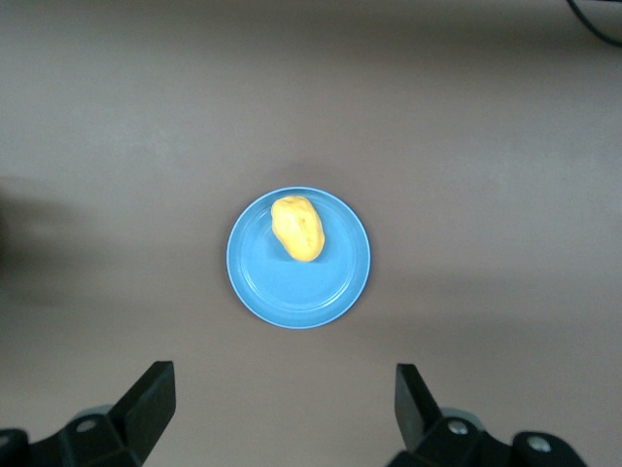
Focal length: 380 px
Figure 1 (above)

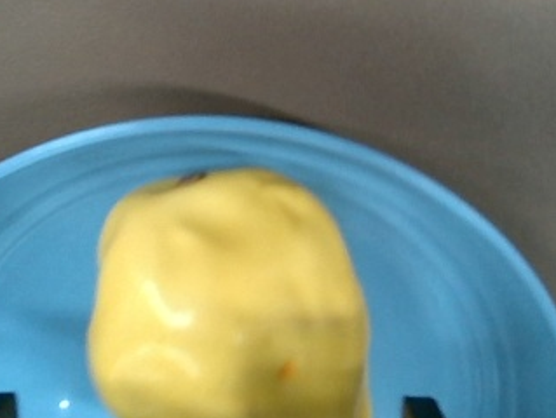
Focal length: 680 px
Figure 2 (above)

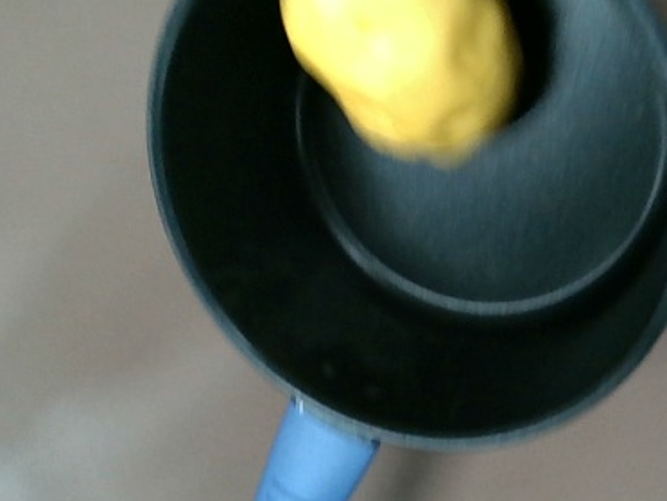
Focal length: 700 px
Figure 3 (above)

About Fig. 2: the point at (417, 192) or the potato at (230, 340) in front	potato at (230, 340)
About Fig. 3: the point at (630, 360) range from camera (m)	0.192
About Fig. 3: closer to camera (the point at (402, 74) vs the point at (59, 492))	point at (402, 74)
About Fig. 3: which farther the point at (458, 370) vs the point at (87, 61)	point at (87, 61)
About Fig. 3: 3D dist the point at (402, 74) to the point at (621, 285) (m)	0.105
